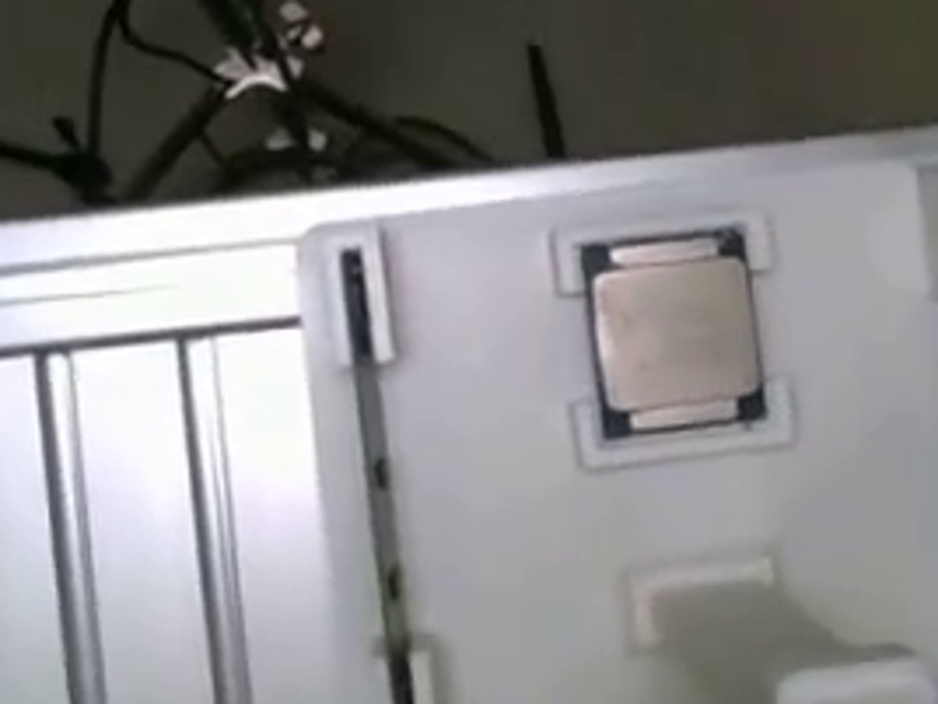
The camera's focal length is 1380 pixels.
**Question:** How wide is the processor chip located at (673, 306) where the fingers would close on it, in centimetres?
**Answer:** 4.4 cm.

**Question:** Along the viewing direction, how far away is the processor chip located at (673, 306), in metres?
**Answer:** 0.369 m.

